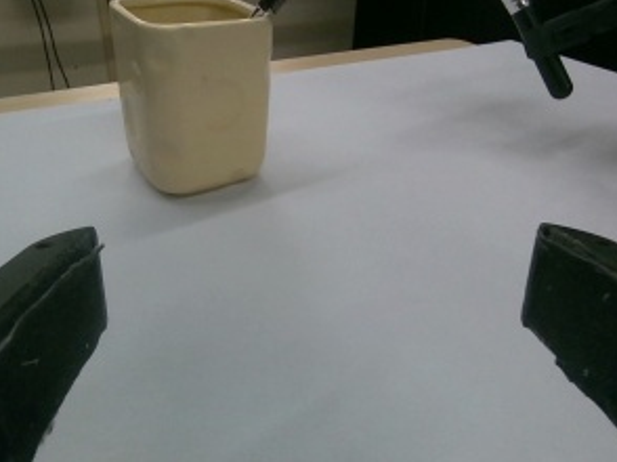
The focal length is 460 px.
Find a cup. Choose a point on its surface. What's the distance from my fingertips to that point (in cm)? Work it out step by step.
Where the fingertips would meet: pixel (310, 240), depth ~ 11.2 cm
Cup: pixel (196, 89), depth ~ 25.4 cm
Ahead = object depth - fingertip depth = 25.4 - 11.2 = 14.2 cm
Right of the fingertips ~ -5.1 cm
Down from the fingertips ~ -7.6 cm
Total distance = sqrt(ahead**2 + right**2 + down**2) = sqrt(14.2**2 + (-5.1)**2 + (-7.6)**2) = 16.9 cm
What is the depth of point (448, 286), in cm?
24.3
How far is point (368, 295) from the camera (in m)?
0.235
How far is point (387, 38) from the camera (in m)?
1.508
